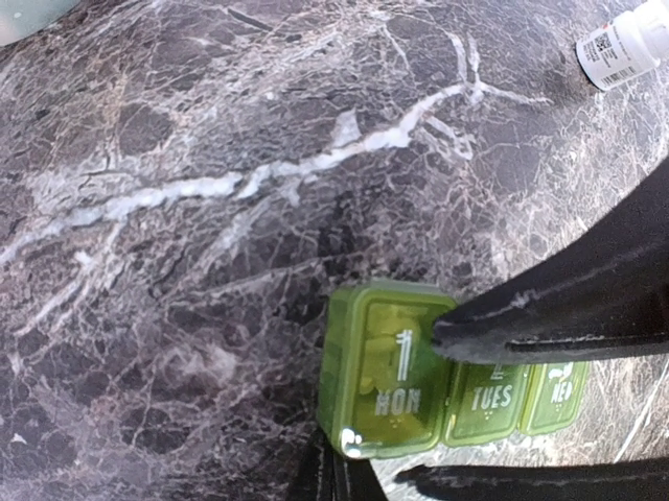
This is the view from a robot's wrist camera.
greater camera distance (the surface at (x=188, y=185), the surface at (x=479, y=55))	surface at (x=479, y=55)
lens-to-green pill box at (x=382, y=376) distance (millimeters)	75
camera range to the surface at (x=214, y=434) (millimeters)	88
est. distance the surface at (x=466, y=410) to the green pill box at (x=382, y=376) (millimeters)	28
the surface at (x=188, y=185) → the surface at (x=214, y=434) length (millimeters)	69
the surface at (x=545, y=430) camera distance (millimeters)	87
